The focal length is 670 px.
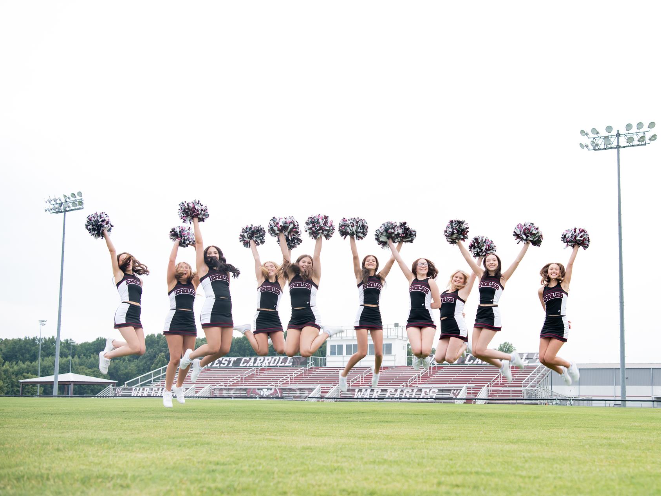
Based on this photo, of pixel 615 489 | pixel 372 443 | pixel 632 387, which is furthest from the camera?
pixel 632 387

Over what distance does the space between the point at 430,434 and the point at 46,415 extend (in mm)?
6577

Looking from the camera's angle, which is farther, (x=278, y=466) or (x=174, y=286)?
(x=174, y=286)

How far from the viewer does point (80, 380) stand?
46.3 m

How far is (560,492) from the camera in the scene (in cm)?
364

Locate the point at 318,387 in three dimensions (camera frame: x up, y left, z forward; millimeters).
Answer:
(-9307, 820, 44854)

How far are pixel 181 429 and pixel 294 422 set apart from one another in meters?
1.91

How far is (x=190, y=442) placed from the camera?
5.82 meters

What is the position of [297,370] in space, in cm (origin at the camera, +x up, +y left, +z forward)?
(-978, 265, 5378)

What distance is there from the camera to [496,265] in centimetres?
1249

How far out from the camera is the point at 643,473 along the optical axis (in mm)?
4360

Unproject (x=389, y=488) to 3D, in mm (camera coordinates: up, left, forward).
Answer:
(-1313, -324, 3659)

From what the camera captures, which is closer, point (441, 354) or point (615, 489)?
point (615, 489)

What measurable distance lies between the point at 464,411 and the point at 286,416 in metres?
4.81

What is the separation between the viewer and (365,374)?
47131 mm

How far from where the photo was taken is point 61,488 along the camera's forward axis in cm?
373

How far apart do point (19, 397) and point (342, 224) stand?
22901 millimetres

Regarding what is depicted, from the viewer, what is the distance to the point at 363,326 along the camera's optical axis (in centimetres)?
1231

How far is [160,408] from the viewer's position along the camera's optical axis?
42.4 ft

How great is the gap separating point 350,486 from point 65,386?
6307 cm

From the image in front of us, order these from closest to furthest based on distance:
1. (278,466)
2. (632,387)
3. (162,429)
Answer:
1. (278,466)
2. (162,429)
3. (632,387)

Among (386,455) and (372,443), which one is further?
(372,443)

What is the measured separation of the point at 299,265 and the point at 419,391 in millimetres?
31582
